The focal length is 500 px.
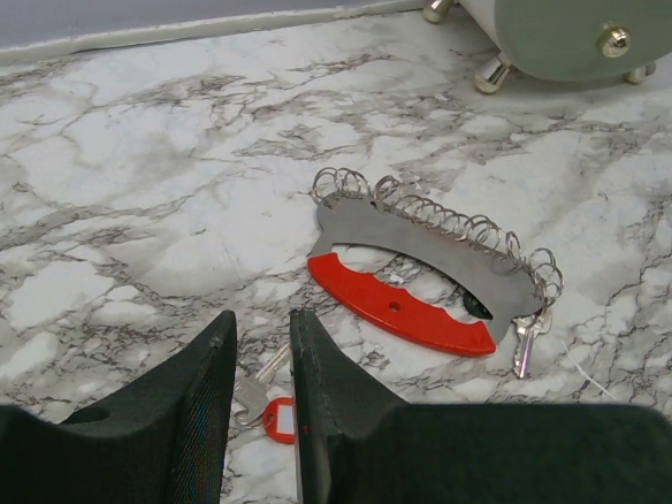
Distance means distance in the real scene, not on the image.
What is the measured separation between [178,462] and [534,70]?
44.2cm

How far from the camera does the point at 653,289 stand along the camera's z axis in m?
0.336

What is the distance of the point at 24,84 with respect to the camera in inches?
15.13

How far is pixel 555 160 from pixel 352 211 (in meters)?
0.178

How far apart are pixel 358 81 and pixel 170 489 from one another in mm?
423

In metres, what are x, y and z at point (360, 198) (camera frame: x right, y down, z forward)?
(0.016, -0.037, 0.347)

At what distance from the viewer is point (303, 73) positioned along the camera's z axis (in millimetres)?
440

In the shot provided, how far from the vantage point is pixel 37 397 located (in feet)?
0.767

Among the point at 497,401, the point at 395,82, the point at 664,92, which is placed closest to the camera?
the point at 497,401

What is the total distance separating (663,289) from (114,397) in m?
0.355

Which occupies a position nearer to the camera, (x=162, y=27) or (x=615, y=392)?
(x=615, y=392)

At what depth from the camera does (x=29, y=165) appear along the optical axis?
0.330 meters

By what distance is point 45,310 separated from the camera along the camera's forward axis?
0.865 feet

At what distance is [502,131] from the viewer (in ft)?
1.381

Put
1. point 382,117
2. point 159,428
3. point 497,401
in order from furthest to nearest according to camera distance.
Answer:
point 382,117
point 497,401
point 159,428

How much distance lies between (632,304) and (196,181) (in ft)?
0.960

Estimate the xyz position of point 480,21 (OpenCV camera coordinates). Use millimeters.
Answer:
(116, -188, 420)

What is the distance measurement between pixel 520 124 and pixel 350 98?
14.3cm

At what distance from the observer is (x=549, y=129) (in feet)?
1.412

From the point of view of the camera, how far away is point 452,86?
453 millimetres

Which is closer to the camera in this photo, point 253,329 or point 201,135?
point 253,329

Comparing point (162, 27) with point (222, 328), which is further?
point (162, 27)

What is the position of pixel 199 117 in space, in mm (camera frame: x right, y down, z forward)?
(-107, -105, 384)
